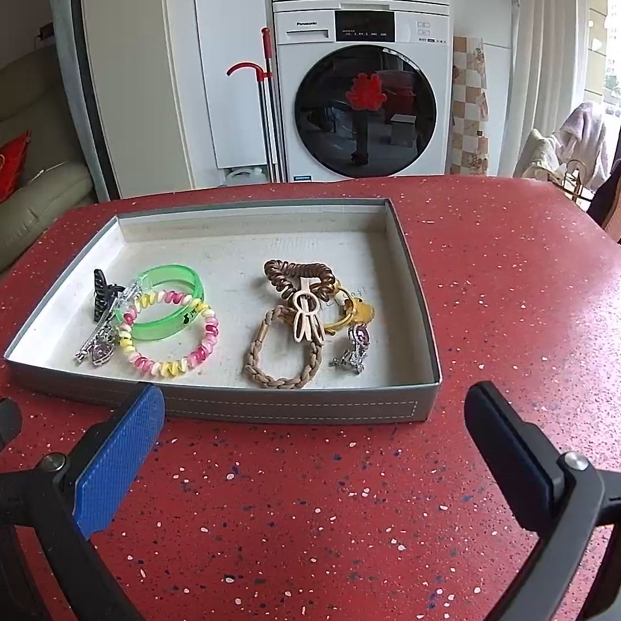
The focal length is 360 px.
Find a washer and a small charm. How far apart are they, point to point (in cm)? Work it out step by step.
Washer: pixel (337, 43), depth ~ 96.8 cm
Small charm: pixel (352, 358), depth ~ 21.3 cm
Offset across the image ~ 83.0 cm
Depth offset = 96.8 - 21.3 = 75.5 cm
Straight-line distance = sqrt(offset across the image**2 + depth offset**2) = sqrt(83.0**2 + 75.5**2) = 112.2 cm
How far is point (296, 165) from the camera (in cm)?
124.7
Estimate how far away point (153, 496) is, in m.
0.154
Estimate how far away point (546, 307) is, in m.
0.247
